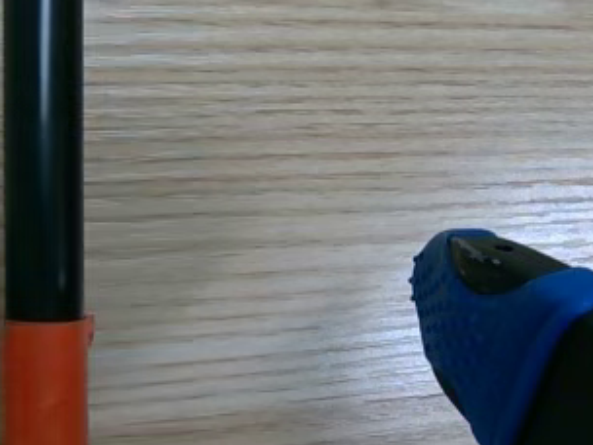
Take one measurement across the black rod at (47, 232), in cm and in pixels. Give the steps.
Actual span ≈ 1.2 cm
Edge pixels: (4, 232), (82, 232)
Span in pixels = 82 − 4 = 78 px
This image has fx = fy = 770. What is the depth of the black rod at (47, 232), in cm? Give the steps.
Depth = focal length × actual span ÷ span in pixels = 770 × 1.2 ÷ 78 = 11.8 cm
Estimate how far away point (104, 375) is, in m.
0.142
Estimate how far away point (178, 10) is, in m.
0.139
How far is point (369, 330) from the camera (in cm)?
15.6
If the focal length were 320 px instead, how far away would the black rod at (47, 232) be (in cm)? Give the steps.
Depth = focal length × actual span ÷ span in pixels = 320 × 1.2 ÷ 78 = 4.9 cm
